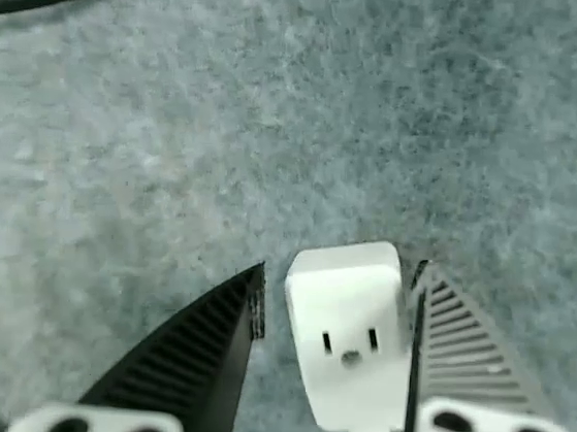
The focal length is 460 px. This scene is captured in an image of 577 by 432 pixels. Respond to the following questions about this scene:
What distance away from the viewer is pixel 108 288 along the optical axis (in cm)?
14.8

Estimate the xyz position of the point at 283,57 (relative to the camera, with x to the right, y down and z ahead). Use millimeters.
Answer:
(-1, -41, 120)

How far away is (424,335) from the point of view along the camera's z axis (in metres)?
0.096

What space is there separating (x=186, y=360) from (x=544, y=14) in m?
0.111

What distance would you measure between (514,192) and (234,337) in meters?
0.079

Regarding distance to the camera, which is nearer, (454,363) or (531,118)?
(454,363)

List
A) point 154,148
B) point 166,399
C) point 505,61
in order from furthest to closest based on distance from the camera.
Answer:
1. point 154,148
2. point 505,61
3. point 166,399

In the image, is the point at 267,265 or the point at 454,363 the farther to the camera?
the point at 267,265

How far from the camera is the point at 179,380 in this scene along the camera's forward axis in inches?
3.44

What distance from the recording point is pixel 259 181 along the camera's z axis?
0.428ft

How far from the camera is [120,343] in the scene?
153 millimetres

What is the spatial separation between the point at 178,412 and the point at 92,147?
0.086 meters

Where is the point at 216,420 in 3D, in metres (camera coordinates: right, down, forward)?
(-0.014, 0.039, 0.089)

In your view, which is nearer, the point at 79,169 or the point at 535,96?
the point at 535,96

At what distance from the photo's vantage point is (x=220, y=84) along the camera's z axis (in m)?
0.125

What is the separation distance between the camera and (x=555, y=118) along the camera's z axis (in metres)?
0.114

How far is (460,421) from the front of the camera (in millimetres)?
75

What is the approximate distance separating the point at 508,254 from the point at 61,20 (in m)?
0.136

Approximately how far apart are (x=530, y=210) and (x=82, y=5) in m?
0.130

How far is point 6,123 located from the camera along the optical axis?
0.138m

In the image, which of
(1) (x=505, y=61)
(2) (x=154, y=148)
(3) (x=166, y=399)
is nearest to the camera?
(3) (x=166, y=399)

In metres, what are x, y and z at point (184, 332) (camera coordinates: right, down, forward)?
(-0.022, 0.025, 0.100)

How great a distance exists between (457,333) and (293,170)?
0.059 m
